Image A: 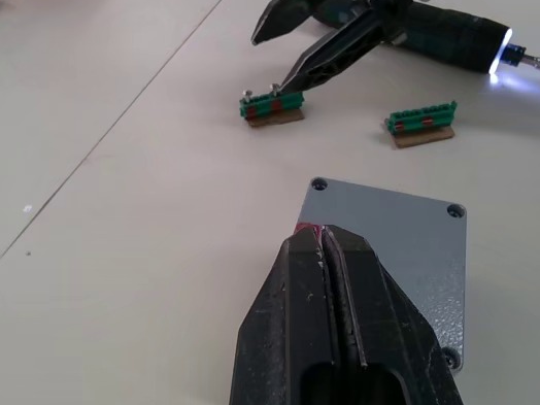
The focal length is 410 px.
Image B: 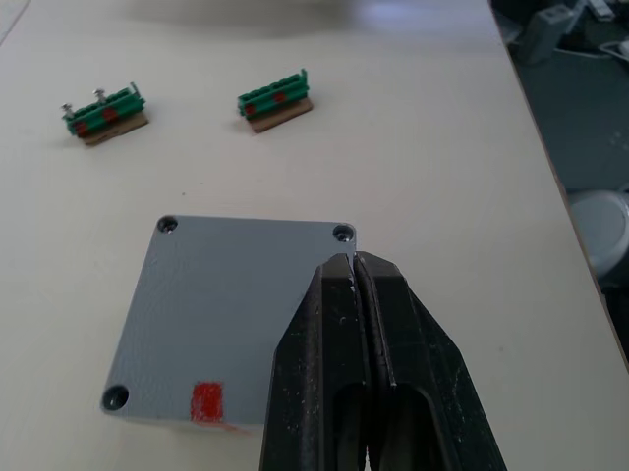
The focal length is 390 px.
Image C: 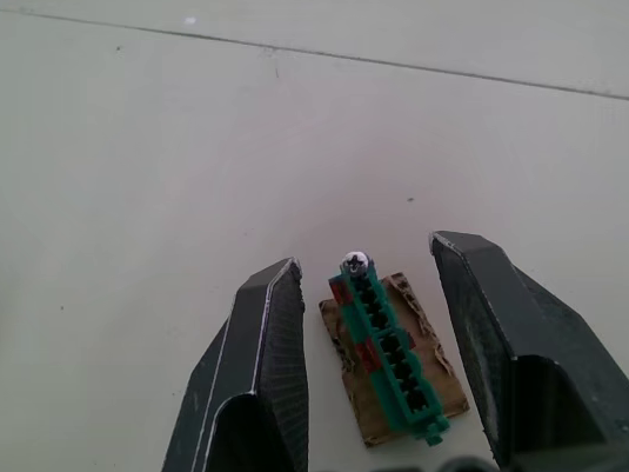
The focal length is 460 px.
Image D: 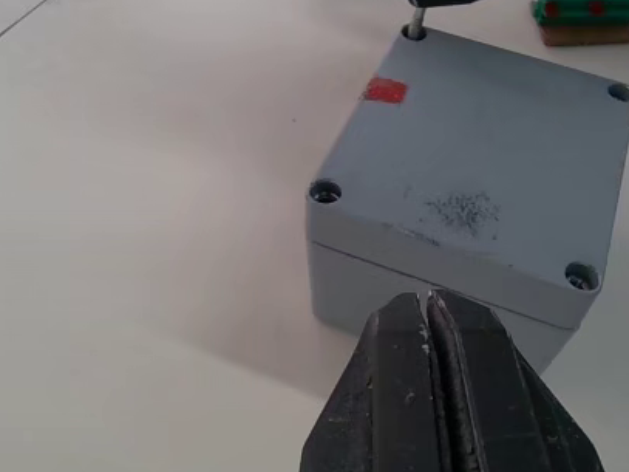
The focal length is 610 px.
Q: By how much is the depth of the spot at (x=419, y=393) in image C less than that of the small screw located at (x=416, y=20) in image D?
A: 7.9 cm
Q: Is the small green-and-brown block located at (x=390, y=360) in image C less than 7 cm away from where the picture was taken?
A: Nope
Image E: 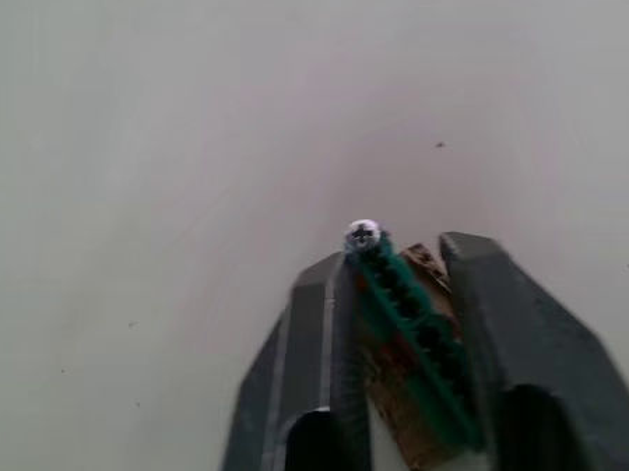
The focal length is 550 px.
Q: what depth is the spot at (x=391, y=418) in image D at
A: 6.3 cm
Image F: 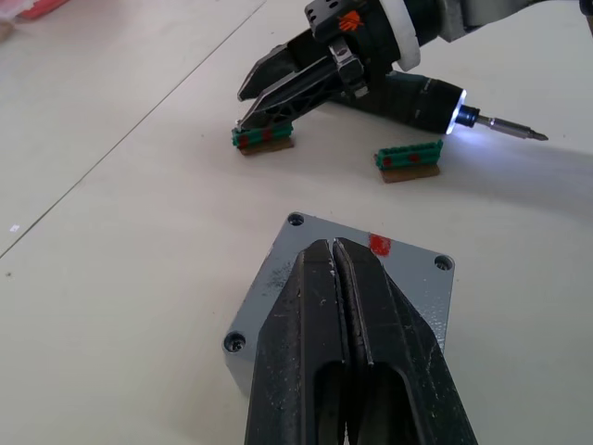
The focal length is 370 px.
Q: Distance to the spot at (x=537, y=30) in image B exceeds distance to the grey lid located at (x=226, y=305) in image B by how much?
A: 96.3 cm
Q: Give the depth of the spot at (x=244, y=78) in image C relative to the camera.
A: 17.2 cm
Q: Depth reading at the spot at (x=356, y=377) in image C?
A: 10.7 cm
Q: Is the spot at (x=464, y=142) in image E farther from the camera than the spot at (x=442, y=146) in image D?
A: Nope
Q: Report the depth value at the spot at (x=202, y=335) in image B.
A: 12.2 cm
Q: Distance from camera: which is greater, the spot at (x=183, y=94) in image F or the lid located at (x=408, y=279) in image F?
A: The spot at (x=183, y=94) in image F
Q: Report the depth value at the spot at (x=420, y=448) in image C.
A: 11.0 cm
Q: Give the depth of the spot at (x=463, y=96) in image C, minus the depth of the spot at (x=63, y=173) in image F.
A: -12.0 cm
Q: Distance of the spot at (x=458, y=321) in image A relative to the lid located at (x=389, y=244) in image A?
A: 3.9 cm
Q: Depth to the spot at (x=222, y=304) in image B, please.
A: 12.7 cm
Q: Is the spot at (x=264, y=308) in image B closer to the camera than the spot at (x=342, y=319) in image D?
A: Yep
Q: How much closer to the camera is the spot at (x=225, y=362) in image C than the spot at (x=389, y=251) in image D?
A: 7.7 cm
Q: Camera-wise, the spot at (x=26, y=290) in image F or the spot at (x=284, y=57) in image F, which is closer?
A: The spot at (x=26, y=290) in image F
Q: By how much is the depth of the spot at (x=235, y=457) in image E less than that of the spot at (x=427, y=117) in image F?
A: 21.3 cm
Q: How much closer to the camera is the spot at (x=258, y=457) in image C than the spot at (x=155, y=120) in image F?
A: 23.7 cm
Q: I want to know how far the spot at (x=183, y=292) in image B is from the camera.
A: 12.9 cm
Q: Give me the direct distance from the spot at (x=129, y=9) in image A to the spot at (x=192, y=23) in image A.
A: 7.6 cm
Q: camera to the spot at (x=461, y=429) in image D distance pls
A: 6.3 cm
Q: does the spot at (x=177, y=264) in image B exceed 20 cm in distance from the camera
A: Nope
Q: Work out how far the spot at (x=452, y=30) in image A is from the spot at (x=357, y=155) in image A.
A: 13.3 cm
